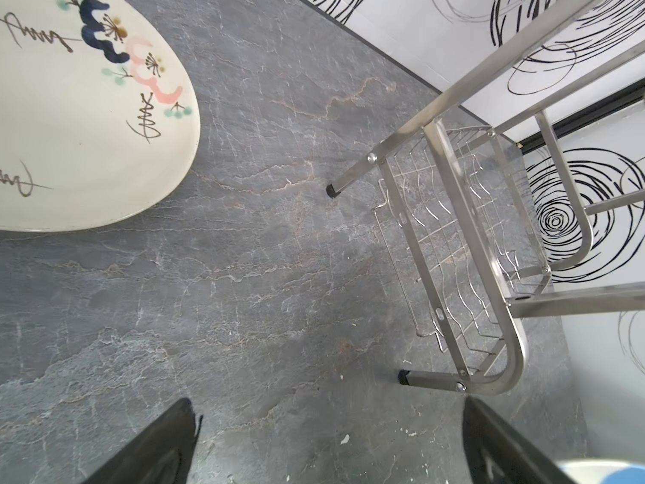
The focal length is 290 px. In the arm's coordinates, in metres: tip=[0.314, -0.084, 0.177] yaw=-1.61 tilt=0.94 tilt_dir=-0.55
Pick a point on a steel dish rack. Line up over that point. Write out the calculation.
Steel dish rack: at (485, 281)
Going straight down, the gripper lands at: (207, 376)
Gap right in the picture ~ 0.175 m
Gap up in the picture ~ 0.066 m
Picture right, in the arm's axes = (cos(yaw), sin(yaw)) = (cos(-1.61), sin(-1.61)) = (-0.039, -0.999)
Picture up, in the arm's axes = (-sin(yaw), cos(yaw)) = (0.999, -0.039)
Move = gap right * picture right + gap up * picture up = 0.175 * (-0.039, -0.999) + 0.066 * (0.999, -0.039) = (0.059, -0.177) m
New position = tip + move = (0.314, -0.084) + (0.059, -0.177) = (0.373, -0.261) m
Length of the move = sqrt(0.059**2 + (-0.177)**2) = 0.187 m
Lined up before the move (within 0.02 m)? 0.187 >= 0.02, so no
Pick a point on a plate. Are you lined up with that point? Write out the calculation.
Plate: at (61, 113)
Going straight down, the gripper lands at: (207, 376)
Gap right in the picture ~ -0.125 m
Gap up in the picture ~ 0.173 m
Picture right, in the arm's axes = (cos(yaw), sin(yaw)) = (cos(-1.61), sin(-1.61)) = (-0.039, -0.999)
Picture up, in the arm's axes = (-sin(yaw), cos(yaw)) = (0.999, -0.039)
Move = gap right * picture right + gap up * picture up = -0.125 * (-0.039, -0.999) + 0.173 * (0.999, -0.039) = (0.178, 0.118) m
New position = tip + move = (0.314, -0.084) + (0.178, 0.118) = (0.492, 0.034) m
Length of the move = sqrt(0.178**2 + 0.118**2) = 0.214 m
Lined up (within 0.02 m)? 0.214 >= 0.02, so no
